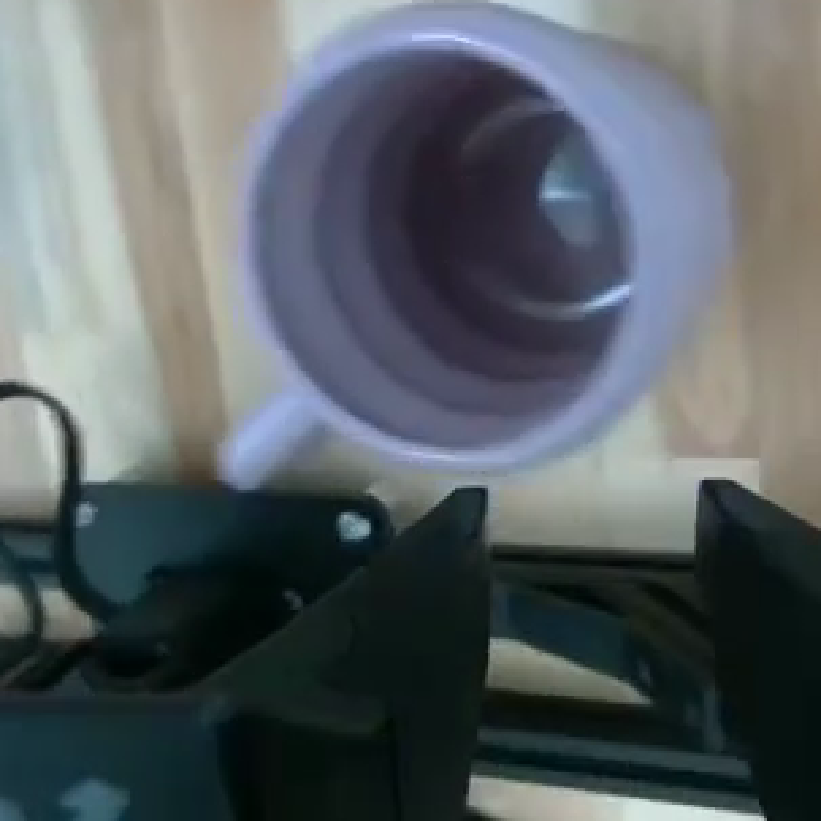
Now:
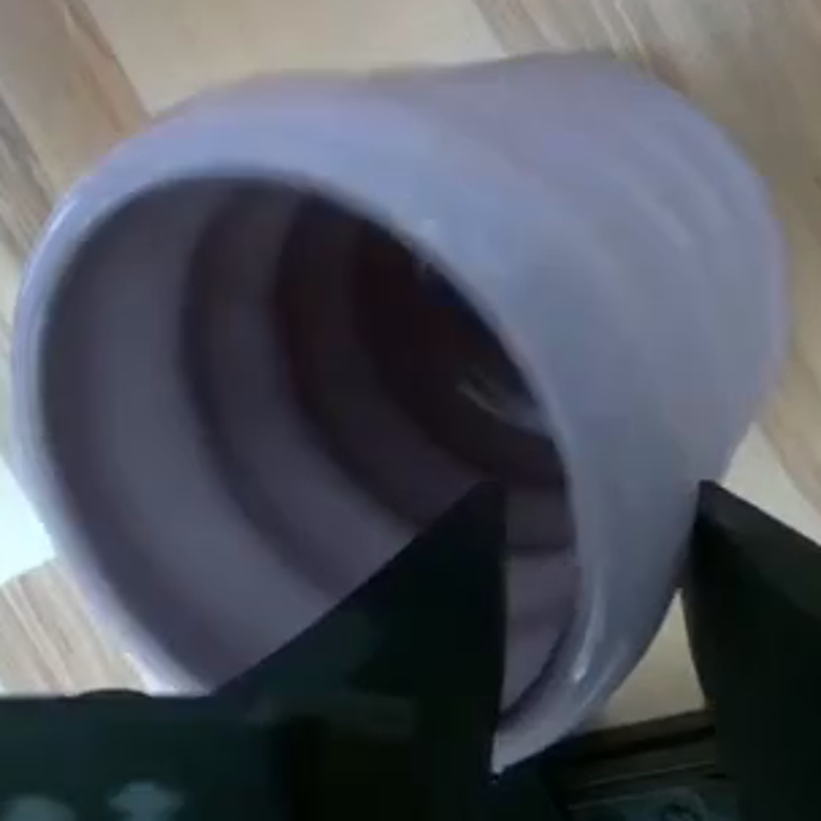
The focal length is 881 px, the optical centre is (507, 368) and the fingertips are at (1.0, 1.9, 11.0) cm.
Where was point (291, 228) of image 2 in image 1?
[428, 110]
